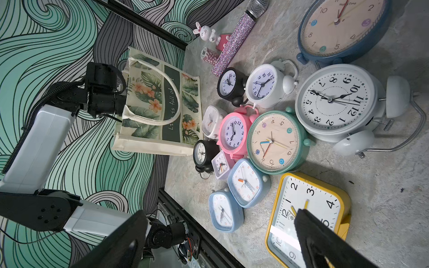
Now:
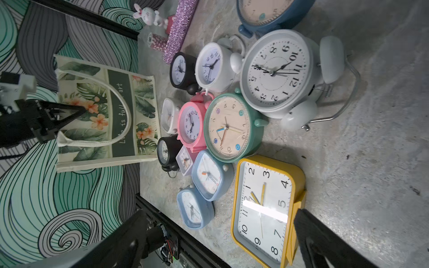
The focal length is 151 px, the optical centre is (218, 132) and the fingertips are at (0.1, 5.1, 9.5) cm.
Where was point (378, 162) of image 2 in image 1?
out of view
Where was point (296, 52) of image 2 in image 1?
[358, 85]
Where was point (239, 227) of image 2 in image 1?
[273, 238]
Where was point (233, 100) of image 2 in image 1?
[282, 117]
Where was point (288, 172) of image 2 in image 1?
[336, 193]
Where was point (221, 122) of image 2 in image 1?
[266, 136]
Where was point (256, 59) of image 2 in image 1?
[313, 85]
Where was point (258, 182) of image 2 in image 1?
[300, 198]
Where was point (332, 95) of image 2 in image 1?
[390, 129]
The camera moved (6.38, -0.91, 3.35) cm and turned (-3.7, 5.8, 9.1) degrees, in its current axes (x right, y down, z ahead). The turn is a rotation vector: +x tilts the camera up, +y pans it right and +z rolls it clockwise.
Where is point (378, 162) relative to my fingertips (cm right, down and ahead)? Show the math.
In image 1: out of view, so can't triangulate
Depth by eye ≈ 17.4 cm
Right of the camera ≈ 18.6 cm
Down from the camera ≈ 3.3 cm
From the fingertips = (right, down, depth) − fingertips = (18.6, 3.3, 17.4) − (0.1, 5.1, 9.5) = (18.5, -1.8, 7.9) cm
Would the fingertips close on that exact spot? no
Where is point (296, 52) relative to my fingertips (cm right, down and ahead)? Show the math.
In image 1: (358, 85)
Lens distortion: small
Corrected for the turn = (358, 85) rotated by (3.7, -5.8, -9.1) degrees = (326, 59)
Disparity in x = 326 − 296 = 30 px
Pixels from centre = 326 − 218 = 108 px
Depth = (focal length × move right − pixels from centre × move ahead) ÷ disparity = (151 × 6.38 − 108 × 3.35) ÷ 30 = (963.38 − 361.8) ÷ 30 = 601.58 ÷ 30 = 20.1 cm
Right of the camera ≈ 10.5 cm
Down from the camera ≈ -9.9 cm
From the fingertips = (right, down, depth) − fingertips = (10.5, -9.9, 20.1) − (0.1, 5.1, 9.5) = (10.4, -15.0, 10.6) cm
Would the fingertips close on that exact spot? no
